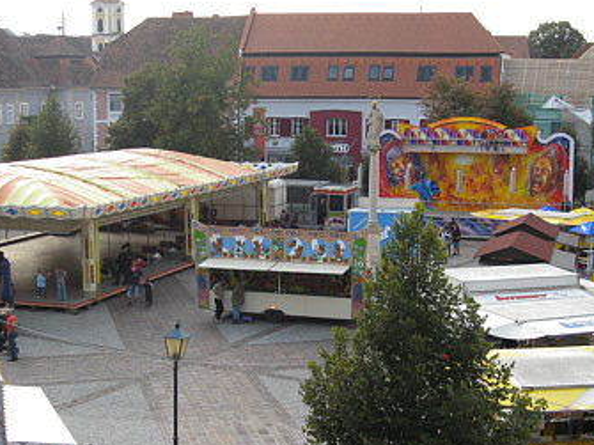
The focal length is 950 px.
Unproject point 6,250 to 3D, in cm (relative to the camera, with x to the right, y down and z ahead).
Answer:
(-1111, 110, 3705)

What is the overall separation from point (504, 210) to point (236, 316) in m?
19.3

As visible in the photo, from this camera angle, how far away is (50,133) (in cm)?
5783

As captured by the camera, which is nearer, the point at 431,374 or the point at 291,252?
the point at 431,374

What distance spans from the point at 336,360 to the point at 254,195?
109 ft

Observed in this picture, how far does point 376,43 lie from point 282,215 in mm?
21561

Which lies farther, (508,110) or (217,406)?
(508,110)

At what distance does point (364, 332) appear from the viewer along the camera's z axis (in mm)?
10937

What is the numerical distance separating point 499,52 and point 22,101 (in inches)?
1398

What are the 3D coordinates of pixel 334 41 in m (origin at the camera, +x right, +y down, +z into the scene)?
(2.46, -11.83, 62.55)

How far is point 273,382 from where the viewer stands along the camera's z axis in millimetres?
20348

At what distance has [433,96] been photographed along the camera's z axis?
50920 mm

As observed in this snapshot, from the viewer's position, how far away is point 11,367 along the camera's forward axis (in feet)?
70.8

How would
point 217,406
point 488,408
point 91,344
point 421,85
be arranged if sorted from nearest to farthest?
point 488,408 → point 217,406 → point 91,344 → point 421,85

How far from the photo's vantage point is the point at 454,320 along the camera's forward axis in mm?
10951

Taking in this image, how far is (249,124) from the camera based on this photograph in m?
49.3

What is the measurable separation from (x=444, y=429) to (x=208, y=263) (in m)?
15.9

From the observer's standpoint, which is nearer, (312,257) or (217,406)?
(217,406)

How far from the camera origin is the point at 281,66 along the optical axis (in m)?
62.2

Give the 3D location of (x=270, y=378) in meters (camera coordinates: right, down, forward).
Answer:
(-0.58, 3.39, 20.62)

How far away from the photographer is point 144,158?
3757 centimetres

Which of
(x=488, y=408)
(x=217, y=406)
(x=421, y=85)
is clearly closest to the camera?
(x=488, y=408)

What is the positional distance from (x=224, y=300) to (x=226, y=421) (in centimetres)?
856
